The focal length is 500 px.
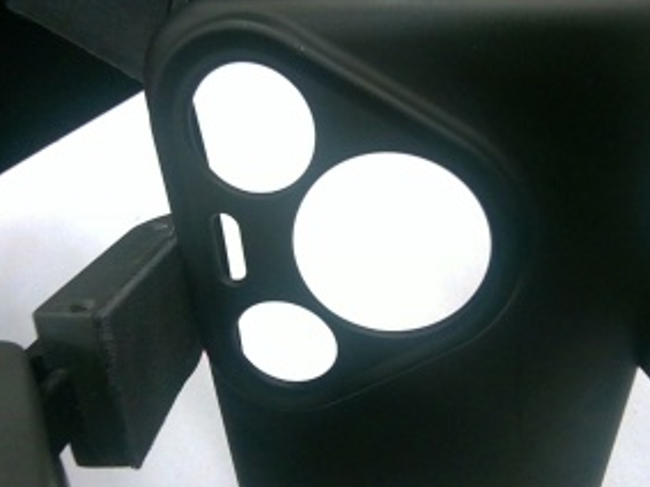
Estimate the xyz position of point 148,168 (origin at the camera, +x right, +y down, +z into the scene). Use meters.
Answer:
(-0.126, -0.054, 0.373)

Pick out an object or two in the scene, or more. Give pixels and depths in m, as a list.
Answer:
- case (573,258): 0.071 m

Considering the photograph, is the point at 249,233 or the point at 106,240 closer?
the point at 249,233

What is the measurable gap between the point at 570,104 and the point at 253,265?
0.051 meters

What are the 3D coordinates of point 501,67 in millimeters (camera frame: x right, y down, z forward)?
(23, -23, 63)

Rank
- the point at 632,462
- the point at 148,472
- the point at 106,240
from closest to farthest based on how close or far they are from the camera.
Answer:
the point at 632,462, the point at 148,472, the point at 106,240

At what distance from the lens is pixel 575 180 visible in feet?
0.219

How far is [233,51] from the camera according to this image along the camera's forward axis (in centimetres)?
7.1

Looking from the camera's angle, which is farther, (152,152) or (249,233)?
(152,152)

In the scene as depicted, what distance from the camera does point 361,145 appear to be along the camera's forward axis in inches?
2.78

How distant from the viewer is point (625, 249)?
71mm

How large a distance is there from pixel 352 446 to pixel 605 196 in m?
0.059

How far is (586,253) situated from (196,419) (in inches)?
8.08

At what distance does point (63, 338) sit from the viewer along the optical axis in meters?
0.065

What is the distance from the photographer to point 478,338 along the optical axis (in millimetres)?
76

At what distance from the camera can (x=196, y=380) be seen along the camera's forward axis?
24.7 centimetres

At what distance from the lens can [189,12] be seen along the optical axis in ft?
0.228

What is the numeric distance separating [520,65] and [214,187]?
0.154 ft
